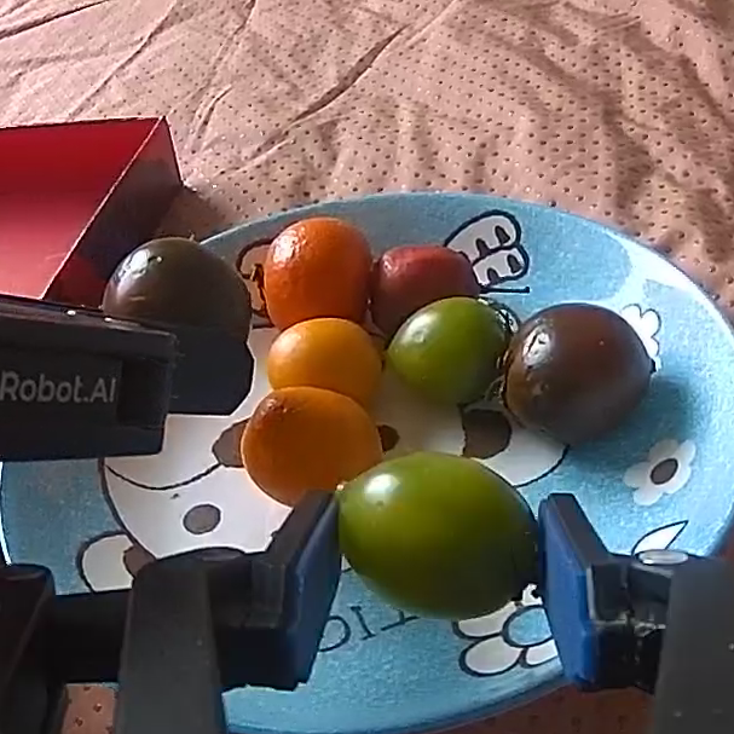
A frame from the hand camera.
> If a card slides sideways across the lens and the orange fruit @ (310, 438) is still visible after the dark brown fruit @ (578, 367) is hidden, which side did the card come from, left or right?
right
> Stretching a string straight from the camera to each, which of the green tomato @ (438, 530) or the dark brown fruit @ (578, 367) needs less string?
the green tomato
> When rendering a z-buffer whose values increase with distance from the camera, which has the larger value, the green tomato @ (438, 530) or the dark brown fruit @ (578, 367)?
the dark brown fruit
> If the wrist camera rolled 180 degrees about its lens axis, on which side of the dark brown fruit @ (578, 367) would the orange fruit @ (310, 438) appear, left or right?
right
